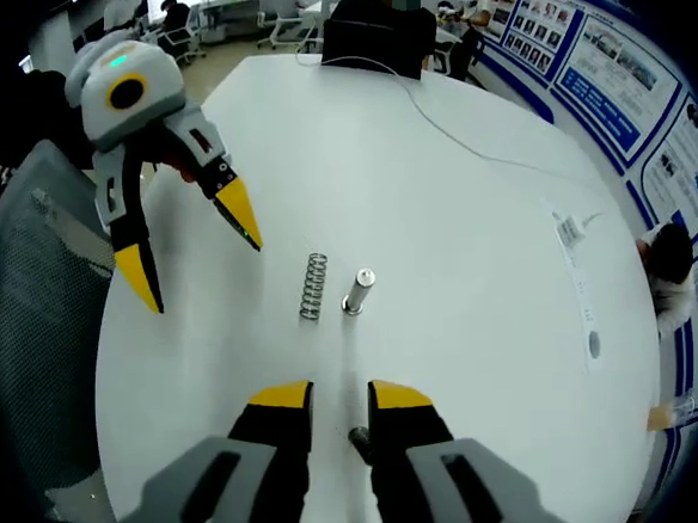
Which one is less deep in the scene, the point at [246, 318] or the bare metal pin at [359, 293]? The bare metal pin at [359, 293].
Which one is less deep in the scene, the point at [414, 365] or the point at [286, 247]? The point at [414, 365].
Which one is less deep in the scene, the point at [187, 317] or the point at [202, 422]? The point at [202, 422].
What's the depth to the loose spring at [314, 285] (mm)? Approximately 194 millimetres.
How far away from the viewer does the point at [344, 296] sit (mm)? Approximately 202 millimetres.
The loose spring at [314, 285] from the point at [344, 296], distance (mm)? Approximately 26 millimetres.
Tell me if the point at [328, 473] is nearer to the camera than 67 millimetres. No.
